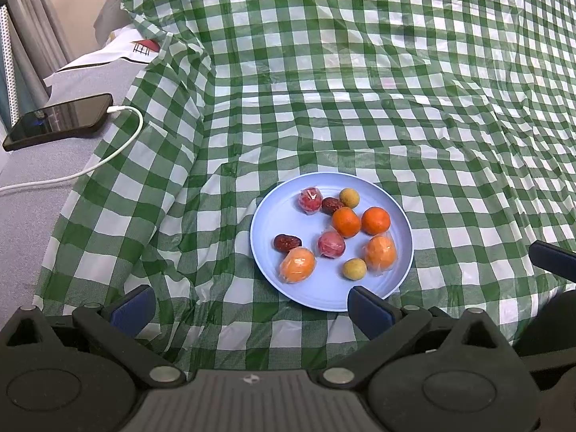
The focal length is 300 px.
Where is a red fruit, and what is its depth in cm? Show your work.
Pixel: (332, 246)
Edges: (317, 244), (345, 244)
Size in the image = 345 - 317 = 28 px
True size: about 3.3 cm
Distance from the camera = focal length * true size / size in the image = 300 * 3.3 / 28 = 35.4 cm
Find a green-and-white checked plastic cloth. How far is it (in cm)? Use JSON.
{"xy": [424, 74], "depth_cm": 53.5}
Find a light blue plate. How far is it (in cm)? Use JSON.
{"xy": [278, 214], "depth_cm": 38.3}
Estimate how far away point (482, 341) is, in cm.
6.5
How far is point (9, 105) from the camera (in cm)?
48.6
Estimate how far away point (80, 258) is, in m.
0.230
